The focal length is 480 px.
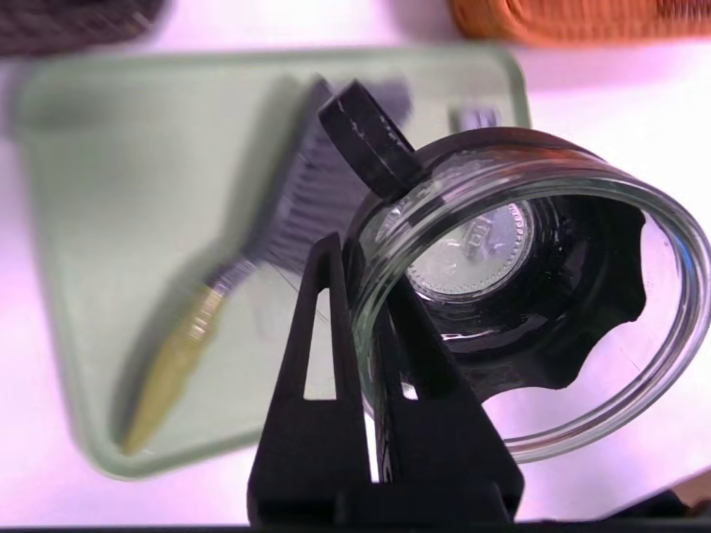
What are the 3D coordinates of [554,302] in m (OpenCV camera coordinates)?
(0.060, 0.011, 0.150)

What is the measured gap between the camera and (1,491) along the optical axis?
0.269 metres

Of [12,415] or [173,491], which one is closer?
[12,415]

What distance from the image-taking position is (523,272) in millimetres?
152

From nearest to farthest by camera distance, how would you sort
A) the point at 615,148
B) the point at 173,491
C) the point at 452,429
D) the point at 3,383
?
1. the point at 452,429
2. the point at 3,383
3. the point at 173,491
4. the point at 615,148

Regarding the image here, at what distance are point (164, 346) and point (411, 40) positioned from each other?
0.303 metres

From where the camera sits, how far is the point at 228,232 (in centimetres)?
32.7

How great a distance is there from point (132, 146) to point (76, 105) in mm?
42

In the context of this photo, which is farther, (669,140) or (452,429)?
(669,140)

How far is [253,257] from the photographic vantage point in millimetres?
302

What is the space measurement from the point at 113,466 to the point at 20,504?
57 millimetres

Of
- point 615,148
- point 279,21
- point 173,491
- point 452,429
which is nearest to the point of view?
point 452,429

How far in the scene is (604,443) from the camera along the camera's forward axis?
1.503 ft

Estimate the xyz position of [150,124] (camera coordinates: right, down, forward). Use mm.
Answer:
(-137, -95, 308)

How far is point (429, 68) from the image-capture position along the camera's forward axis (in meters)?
0.395

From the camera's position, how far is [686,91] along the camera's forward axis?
0.518 metres

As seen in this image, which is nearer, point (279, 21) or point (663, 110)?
point (279, 21)

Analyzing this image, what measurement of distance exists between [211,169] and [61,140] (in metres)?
0.095

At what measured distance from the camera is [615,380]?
138 mm

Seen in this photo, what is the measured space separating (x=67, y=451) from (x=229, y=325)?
0.423 feet

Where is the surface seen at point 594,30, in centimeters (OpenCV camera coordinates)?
(17.2, -17.2, 36.2)

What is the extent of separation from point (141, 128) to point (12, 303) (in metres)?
0.138

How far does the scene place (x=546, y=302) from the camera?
0.150 m
